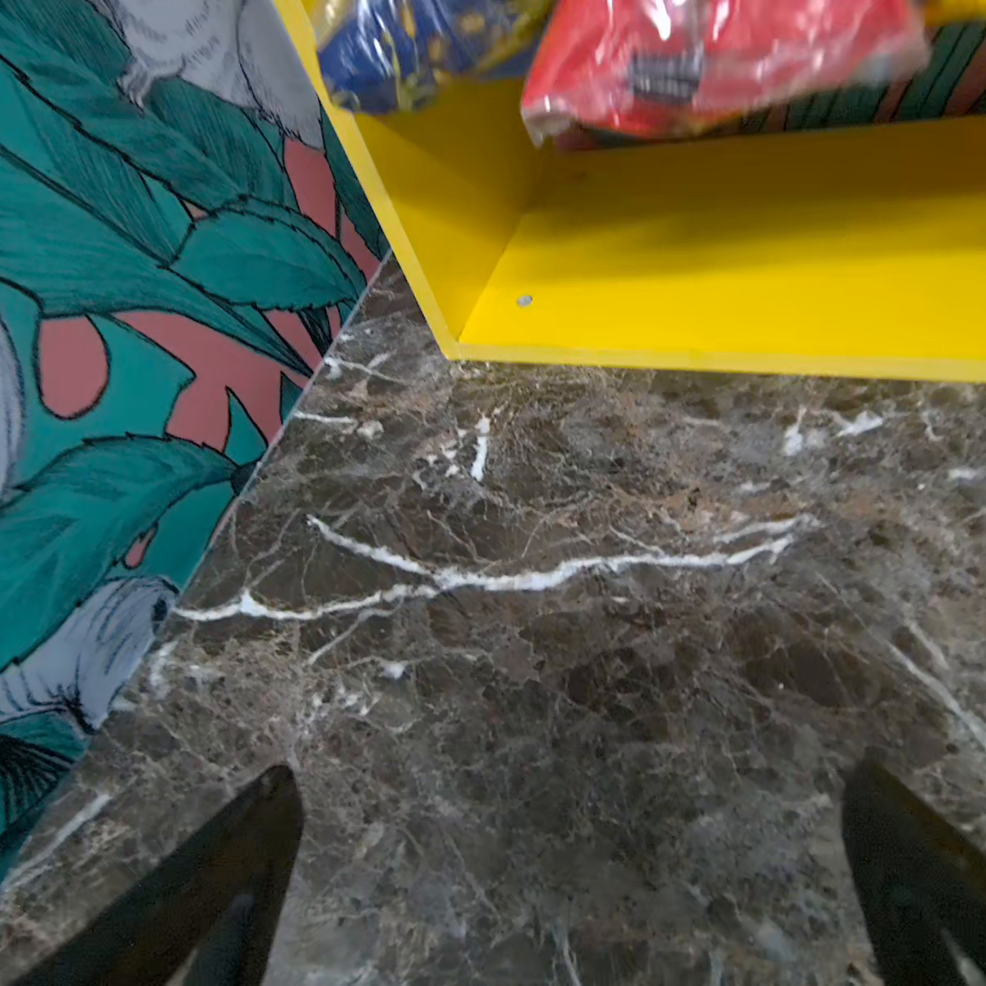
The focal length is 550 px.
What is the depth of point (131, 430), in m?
0.30
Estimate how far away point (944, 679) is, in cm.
17.8
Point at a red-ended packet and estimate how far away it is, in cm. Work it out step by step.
Location: (641, 66)
Opposite edges: (530, 70), (926, 60)
Apparent span = sqrt((926 - 530)^2 + (70 - 60)^2) = 396 px
Physical span ≈ 8.4 cm
Distance = focal length * physical span / apparent span = 550 * 8.4 / 396 = 11.7 cm
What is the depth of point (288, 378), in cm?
40.6
